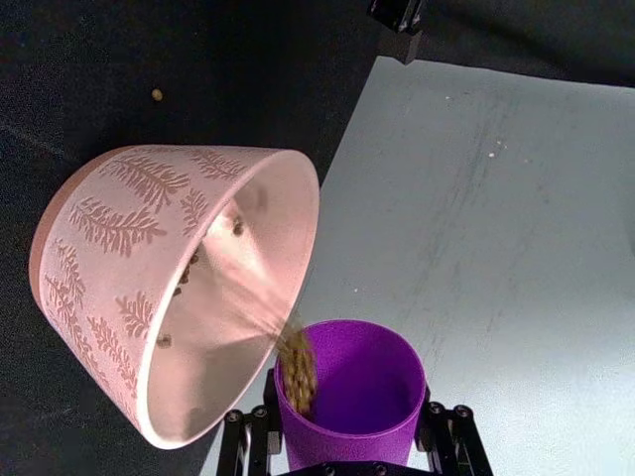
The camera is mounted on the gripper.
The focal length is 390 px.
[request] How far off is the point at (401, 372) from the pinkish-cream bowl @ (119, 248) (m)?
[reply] 0.111 meters
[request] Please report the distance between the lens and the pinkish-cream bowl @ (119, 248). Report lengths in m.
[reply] 0.128 meters
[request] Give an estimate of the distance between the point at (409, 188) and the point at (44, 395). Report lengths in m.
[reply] 0.650 meters
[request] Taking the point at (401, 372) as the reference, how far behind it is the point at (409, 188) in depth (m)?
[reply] 0.586 meters
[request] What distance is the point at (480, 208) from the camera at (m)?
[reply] 0.703 meters
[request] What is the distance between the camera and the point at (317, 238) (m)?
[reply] 0.754 meters
